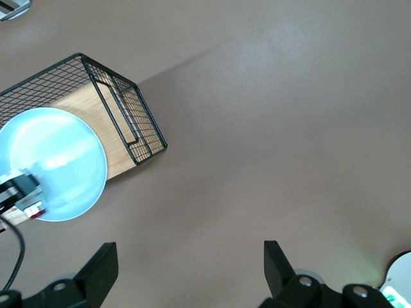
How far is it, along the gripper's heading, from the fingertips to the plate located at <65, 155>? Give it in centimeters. Roughly 24.6 cm.
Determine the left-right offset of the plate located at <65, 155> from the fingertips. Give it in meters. Something like 0.218 m to the left.
